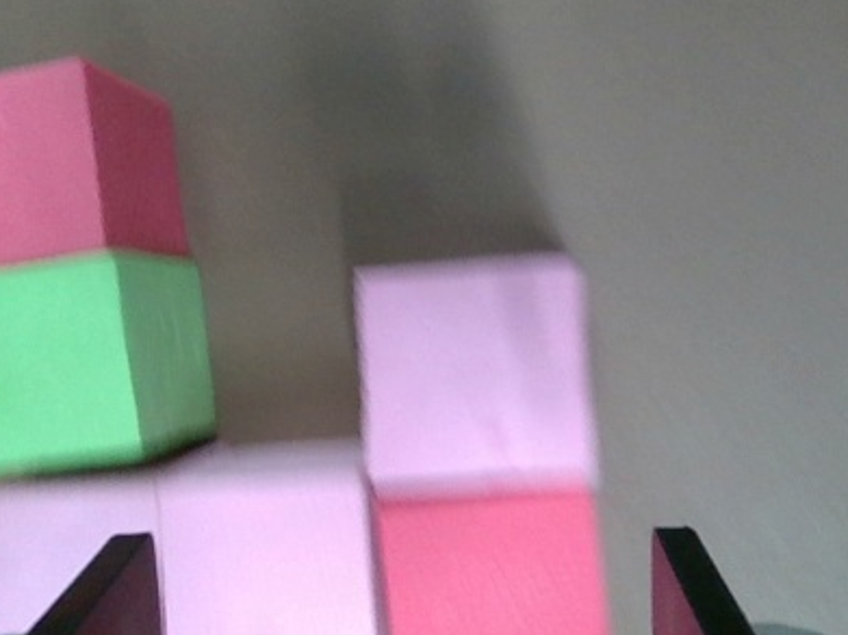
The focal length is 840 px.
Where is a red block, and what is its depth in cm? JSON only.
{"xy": [495, 603], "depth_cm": 22.7}
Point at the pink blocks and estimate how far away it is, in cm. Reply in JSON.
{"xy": [473, 371], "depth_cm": 23.0}
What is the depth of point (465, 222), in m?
0.297
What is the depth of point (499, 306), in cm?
23.1
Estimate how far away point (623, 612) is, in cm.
28.2
